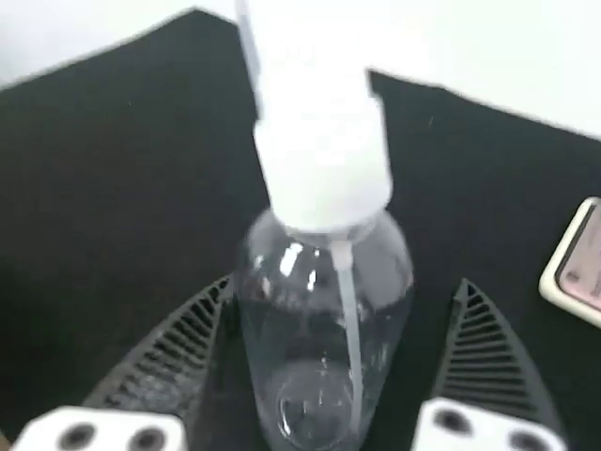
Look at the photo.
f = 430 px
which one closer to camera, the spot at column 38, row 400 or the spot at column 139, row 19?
the spot at column 38, row 400
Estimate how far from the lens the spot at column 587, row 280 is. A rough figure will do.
18 centimetres
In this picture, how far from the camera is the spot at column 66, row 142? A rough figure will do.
28 centimetres
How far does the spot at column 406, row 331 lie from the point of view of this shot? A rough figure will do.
17 centimetres
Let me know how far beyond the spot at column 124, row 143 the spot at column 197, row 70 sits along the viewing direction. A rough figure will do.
6 centimetres
